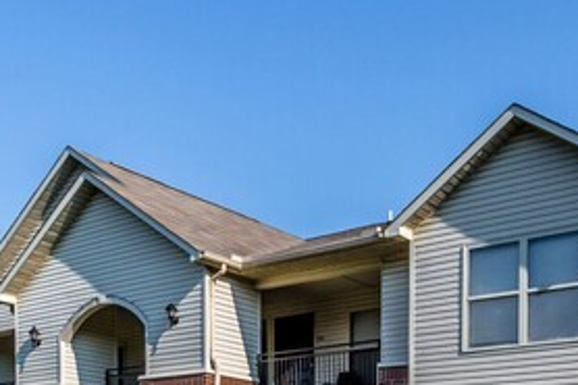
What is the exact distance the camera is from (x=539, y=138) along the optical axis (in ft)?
43.6

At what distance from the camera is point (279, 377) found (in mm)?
17822

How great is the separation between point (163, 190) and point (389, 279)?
7287mm

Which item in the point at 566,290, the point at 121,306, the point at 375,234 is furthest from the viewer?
the point at 121,306

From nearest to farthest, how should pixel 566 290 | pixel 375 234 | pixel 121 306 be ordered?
pixel 566 290, pixel 375 234, pixel 121 306

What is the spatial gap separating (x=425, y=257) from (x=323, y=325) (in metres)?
5.30

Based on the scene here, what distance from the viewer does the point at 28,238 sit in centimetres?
2206

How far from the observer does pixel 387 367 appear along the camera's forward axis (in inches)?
587

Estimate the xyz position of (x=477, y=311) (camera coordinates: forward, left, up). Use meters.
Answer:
(13.71, -2.98, -1.88)

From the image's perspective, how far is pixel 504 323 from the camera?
1339 centimetres

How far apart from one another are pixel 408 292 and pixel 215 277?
393 cm

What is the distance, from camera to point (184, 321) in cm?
1704

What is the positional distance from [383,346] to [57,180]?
9663 millimetres

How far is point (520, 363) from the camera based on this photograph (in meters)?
13.1

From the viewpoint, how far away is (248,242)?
1908 cm

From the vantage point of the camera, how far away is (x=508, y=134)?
44.7ft

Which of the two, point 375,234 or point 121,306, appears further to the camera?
point 121,306

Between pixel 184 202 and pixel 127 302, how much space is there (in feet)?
10.7

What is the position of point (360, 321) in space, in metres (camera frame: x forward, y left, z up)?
(18.56, -1.53, -2.73)

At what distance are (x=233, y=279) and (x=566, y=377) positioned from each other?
6.98 meters

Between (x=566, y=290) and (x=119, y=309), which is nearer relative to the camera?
(x=566, y=290)

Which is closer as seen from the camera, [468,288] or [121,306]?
[468,288]

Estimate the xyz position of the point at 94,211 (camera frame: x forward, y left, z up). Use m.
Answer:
(18.84, 3.98, -0.40)
